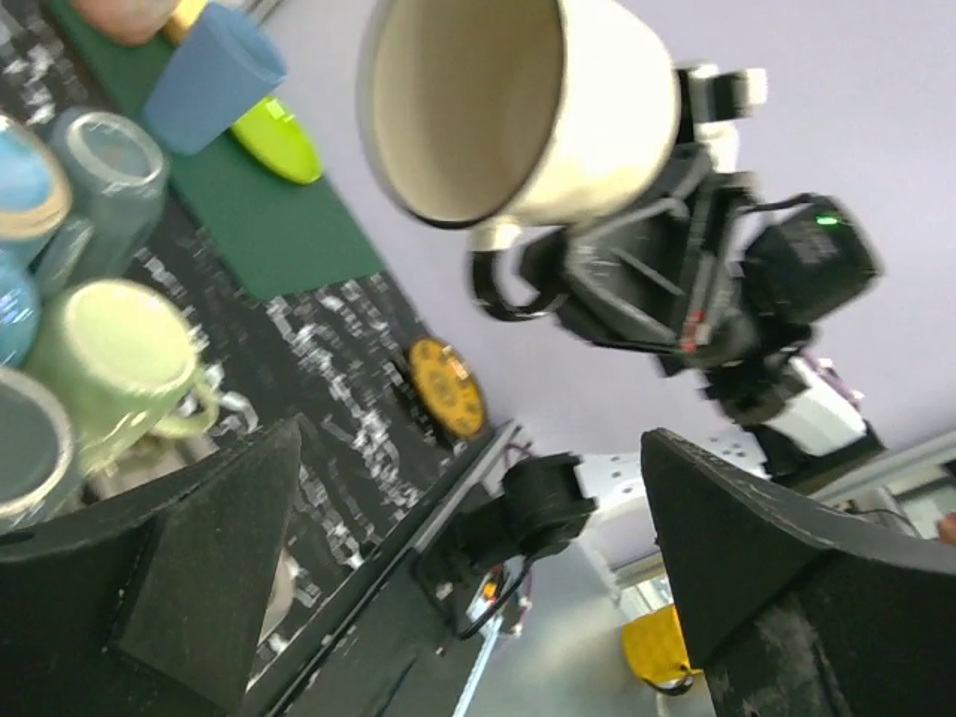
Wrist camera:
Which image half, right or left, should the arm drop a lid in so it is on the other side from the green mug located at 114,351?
right
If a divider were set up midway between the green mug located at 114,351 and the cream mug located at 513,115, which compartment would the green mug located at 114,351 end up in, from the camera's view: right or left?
left
